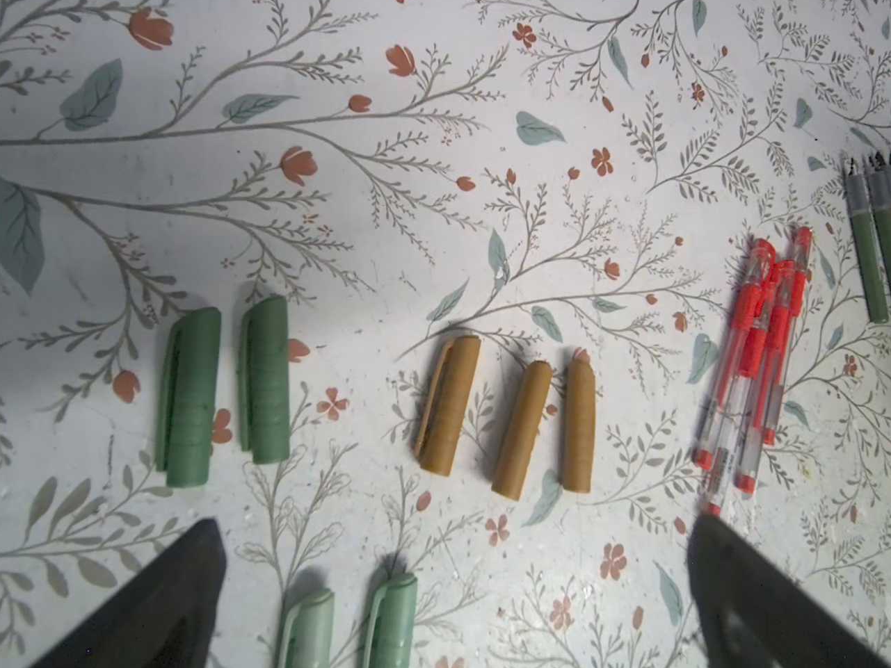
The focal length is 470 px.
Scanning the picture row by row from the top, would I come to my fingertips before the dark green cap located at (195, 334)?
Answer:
No.
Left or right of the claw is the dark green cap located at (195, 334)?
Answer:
Left, as far as I can tell.
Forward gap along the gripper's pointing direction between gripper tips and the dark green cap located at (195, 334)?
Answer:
It's 7.8cm.
